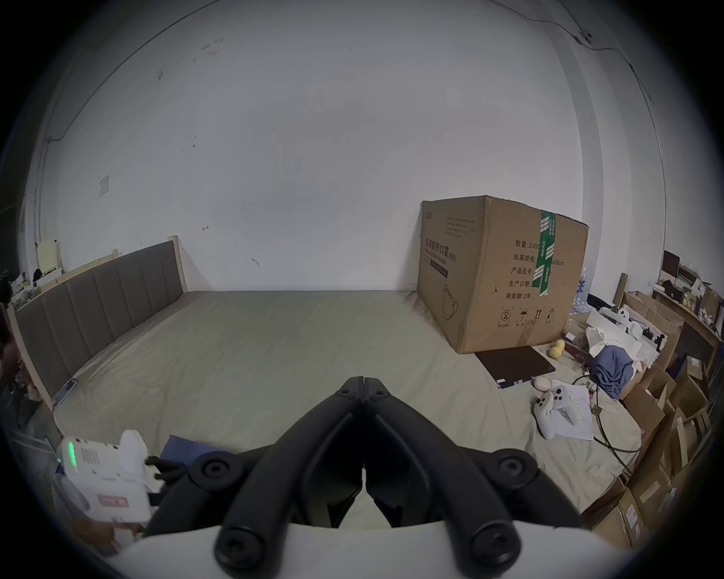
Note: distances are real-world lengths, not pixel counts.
How far is point (310, 371) away from point (244, 301)? Tell me briefly. distance from point (310, 371) to point (244, 301) is roughly 66 cm
depth from camera for point (320, 333)
Use a full sentence. The estimated depth of point (320, 333) from the camera is 75 cm.
What distance separates point (407, 106) from the camera? Tell me briefly. Point (407, 106) is at a depth of 84 cm.
